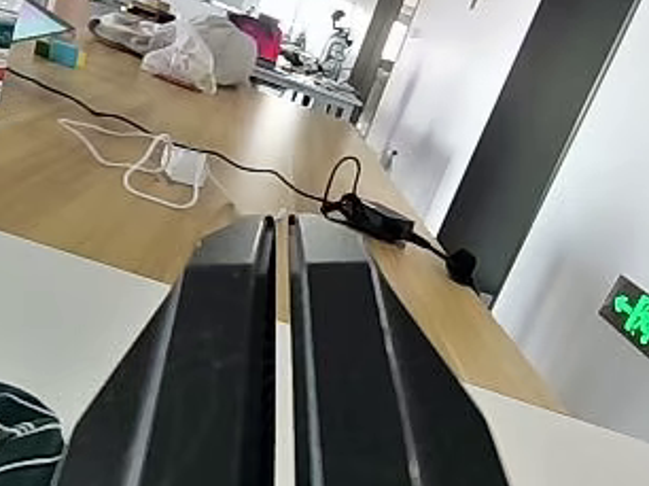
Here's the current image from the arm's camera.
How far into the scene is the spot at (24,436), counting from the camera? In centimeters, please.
29.9 centimeters

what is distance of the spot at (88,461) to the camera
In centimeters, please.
6.1 centimeters

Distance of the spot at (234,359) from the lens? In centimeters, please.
6.7 centimeters

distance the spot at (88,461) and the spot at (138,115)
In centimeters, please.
103.3 centimeters

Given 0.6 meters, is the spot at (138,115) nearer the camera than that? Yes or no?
No

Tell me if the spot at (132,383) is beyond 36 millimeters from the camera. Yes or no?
Yes

